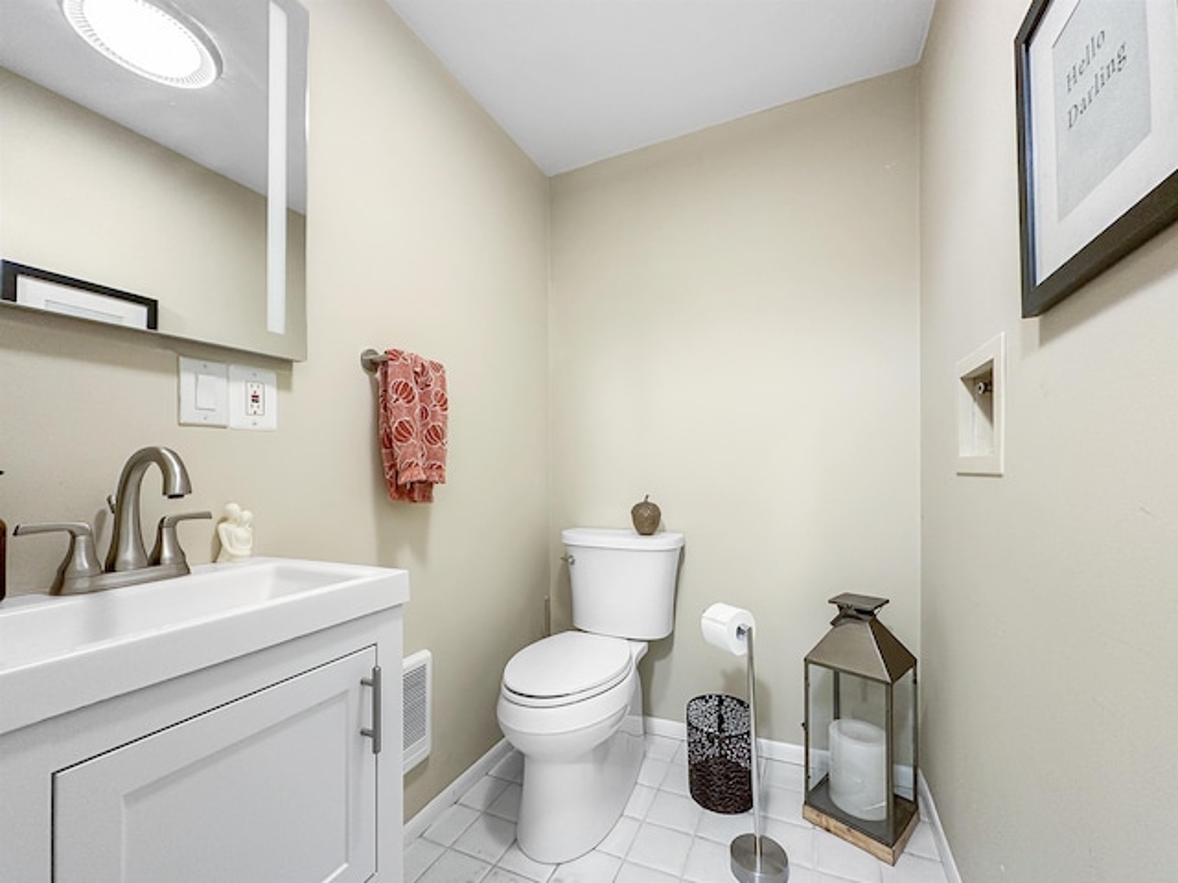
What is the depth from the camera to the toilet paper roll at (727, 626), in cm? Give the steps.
Edges: (701, 614), (754, 628)
Physical span across the line of sight ~ 14.8 cm
Span in pixels = sqrt((754 - 701)**2 + (628 - 614)**2) = 55 px
Focal length ~ 510 px
Depth = focal length * physical span / span in pixels = 510 * 14.8 / 55 = 137.2 cm
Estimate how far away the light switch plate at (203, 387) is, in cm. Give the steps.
Edges: (203, 360), (203, 426)
Physical span across the line of sight ~ 12.9 cm
Span in pixels = 426 - 360 = 66 px
Depth = focal length * physical span / span in pixels = 510 * 12.9 / 66 = 99.7 cm
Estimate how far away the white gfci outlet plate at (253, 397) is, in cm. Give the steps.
Edges: (253, 367), (253, 430)
Physical span across the line of sight ~ 13.1 cm
Span in pixels = 430 - 367 = 63 px
Depth = focal length * physical span / span in pixels = 510 * 13.1 / 63 = 106.0 cm
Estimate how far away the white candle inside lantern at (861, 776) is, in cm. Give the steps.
Edges: (858, 719), (858, 818)
Physical span across the line of sight ~ 27.7 cm
Span in pixels = 818 - 719 = 99 px
Depth = focal length * physical span / span in pixels = 510 * 27.7 / 99 = 142.7 cm
